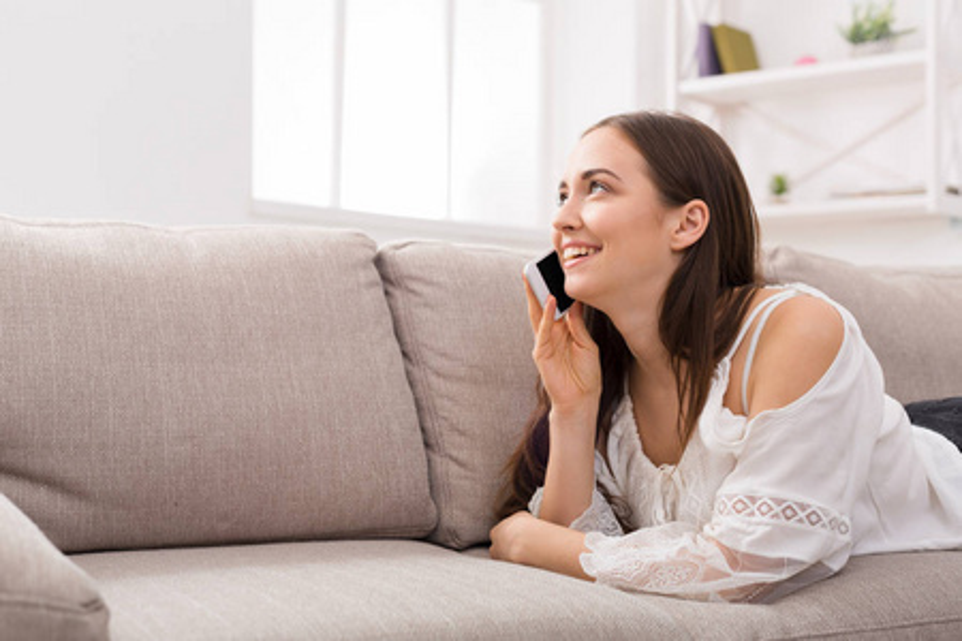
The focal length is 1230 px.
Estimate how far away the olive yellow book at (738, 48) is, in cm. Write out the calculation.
Edge pixels: (724, 23), (738, 72)
Real size ≈ 17.0 cm
Apparent size = sqrt((738 - 724)^2 + (72 - 23)^2) = 51 px
Depth = focal length * real size / apparent size = 1230 * 17.0 / 51 = 410.0 cm
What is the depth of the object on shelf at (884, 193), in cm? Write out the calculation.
Edge pixels: (830, 195), (926, 189)
Real size ≈ 28.7 cm
Apparent size = sqrt((926 - 830)^2 + (195 - 189)^2) = 96 px
Depth = focal length * real size / apparent size = 1230 * 28.7 / 96 = 367.7 cm
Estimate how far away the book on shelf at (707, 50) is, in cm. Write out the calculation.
Edge pixels: (704, 23), (711, 76)
Real size ≈ 17.6 cm
Apparent size = sqrt((711 - 704)^2 + (76 - 23)^2) = 53 px
Depth = focal length * real size / apparent size = 1230 * 17.6 / 53 = 408.5 cm
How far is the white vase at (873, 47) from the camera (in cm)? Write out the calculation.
Edge pixels: (851, 52), (896, 43)
Real size ≈ 14.3 cm
Apparent size = sqrt((896 - 851)^2 + (52 - 43)^2) = 46 px
Depth = focal length * real size / apparent size = 1230 * 14.3 / 46 = 382.4 cm
